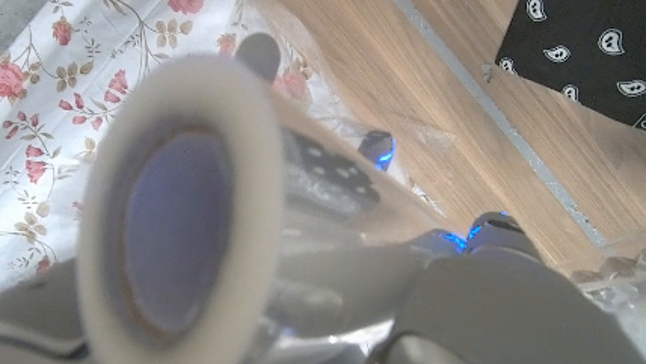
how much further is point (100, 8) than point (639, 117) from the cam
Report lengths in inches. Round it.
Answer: 10 inches
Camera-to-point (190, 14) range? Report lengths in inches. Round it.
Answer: 25 inches
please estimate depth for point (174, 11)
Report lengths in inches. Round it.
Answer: 25 inches
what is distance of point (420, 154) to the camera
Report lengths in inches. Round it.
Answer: 25 inches
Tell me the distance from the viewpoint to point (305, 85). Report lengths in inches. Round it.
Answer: 28 inches
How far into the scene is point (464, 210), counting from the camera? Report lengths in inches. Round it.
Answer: 27 inches
